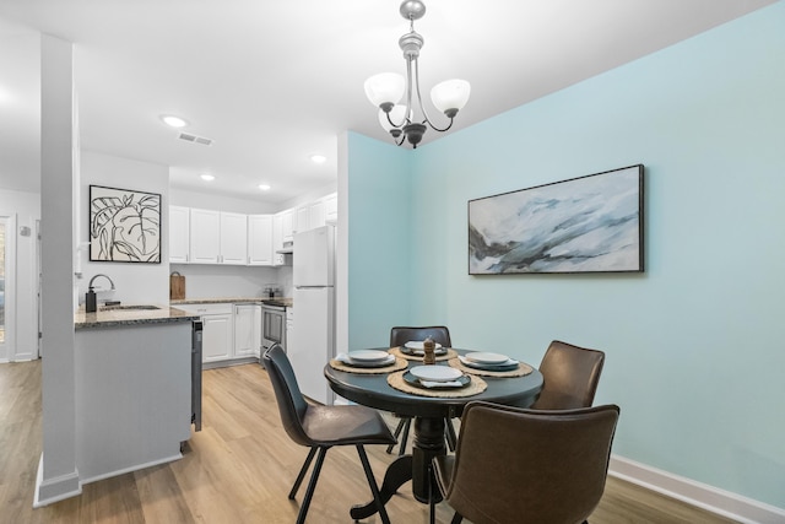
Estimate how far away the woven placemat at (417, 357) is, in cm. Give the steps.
Opposite edges: (388, 351), (457, 354)
True size ~ 36.6 cm
Size in the image = sqrt((457 - 388)**2 + (354 - 351)**2) = 69 px
Focal length ~ 380 px
Depth = focal length * true size / size in the image = 380 * 36.6 / 69 = 201.6 cm
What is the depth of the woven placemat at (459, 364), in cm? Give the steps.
Opposite edges: (448, 364), (533, 371)
True size ~ 37.0 cm
Size in the image = sqrt((533 - 448)**2 + (371 - 364)**2) = 85 px
Depth = focal length * true size / size in the image = 380 * 37.0 / 85 = 165.4 cm
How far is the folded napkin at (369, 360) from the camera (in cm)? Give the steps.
Opposite edges: (335, 359), (396, 359)
True size ~ 27.9 cm
Size in the image = 396 - 335 = 61 px
Depth = focal length * true size / size in the image = 380 * 27.9 / 61 = 173.8 cm
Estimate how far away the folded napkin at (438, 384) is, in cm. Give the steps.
Opposite edges: (419, 384), (464, 384)
True size ~ 16.4 cm
Size in the image = 464 - 419 = 45 px
Depth = focal length * true size / size in the image = 380 * 16.4 / 45 = 138.5 cm
